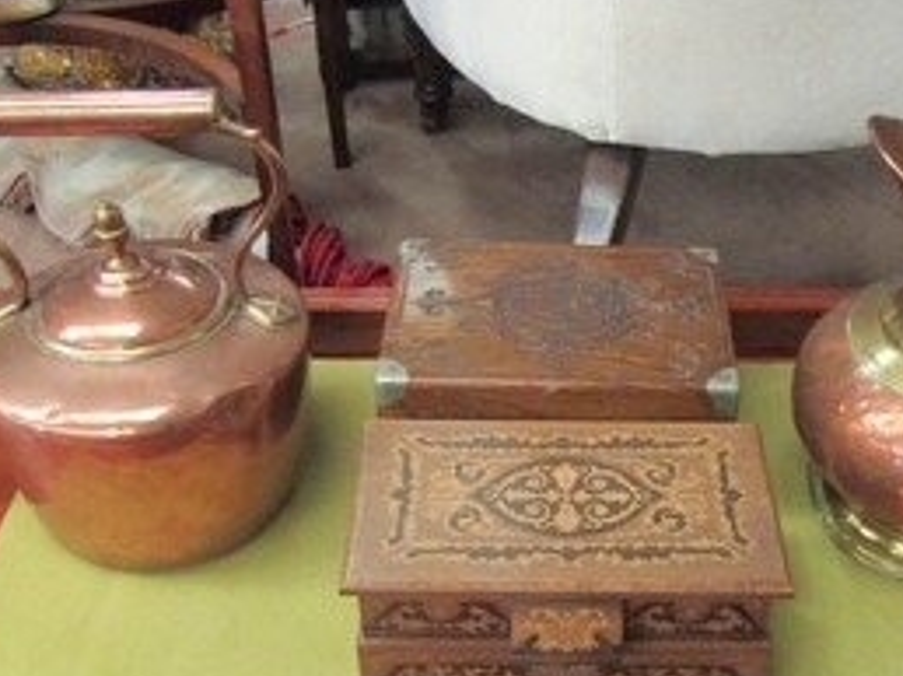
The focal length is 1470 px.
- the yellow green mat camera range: 38 inches
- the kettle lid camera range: 37 inches
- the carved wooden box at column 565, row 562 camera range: 35 inches
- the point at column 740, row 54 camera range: 55 inches
